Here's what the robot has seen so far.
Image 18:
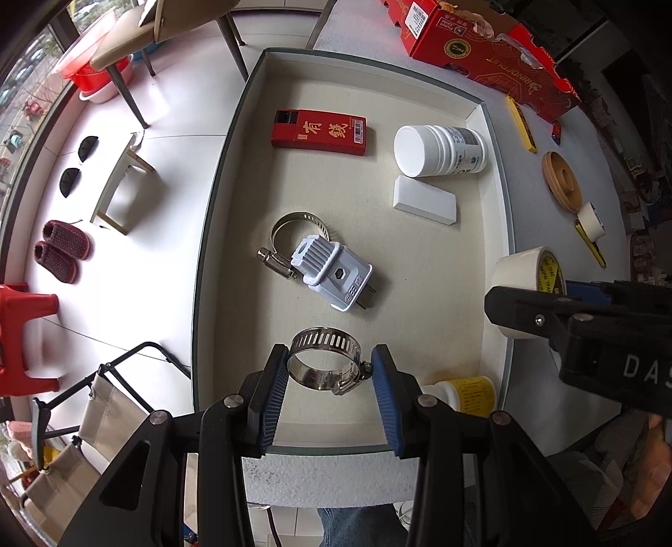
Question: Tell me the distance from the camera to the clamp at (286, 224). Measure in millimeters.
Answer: 161 mm.

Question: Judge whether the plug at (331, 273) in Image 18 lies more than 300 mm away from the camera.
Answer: No.

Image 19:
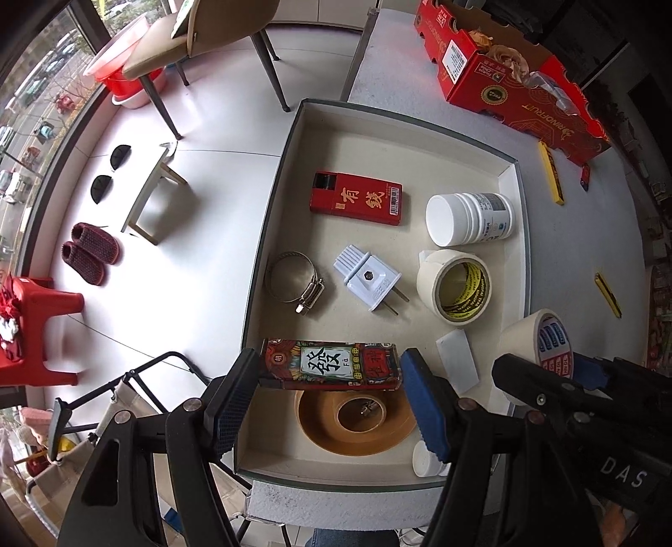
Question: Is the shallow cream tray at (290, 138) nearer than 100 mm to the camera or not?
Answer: No.

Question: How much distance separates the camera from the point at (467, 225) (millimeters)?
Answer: 157 mm.

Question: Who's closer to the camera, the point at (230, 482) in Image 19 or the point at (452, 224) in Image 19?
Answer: The point at (452, 224) in Image 19.

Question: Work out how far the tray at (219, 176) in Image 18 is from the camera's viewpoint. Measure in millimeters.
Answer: 129 mm.

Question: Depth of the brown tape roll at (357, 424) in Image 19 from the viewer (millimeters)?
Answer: 154 mm.

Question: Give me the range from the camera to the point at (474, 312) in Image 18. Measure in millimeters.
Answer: 181 mm.

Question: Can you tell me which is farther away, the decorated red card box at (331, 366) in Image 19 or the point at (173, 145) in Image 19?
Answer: The point at (173, 145) in Image 19.

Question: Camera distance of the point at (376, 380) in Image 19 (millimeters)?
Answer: 109 mm.

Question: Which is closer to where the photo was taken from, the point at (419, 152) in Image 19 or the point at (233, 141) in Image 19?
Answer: The point at (419, 152) in Image 19.

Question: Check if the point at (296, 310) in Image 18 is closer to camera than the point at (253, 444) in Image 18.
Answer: No.

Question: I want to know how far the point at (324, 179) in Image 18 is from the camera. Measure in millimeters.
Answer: 168 mm.

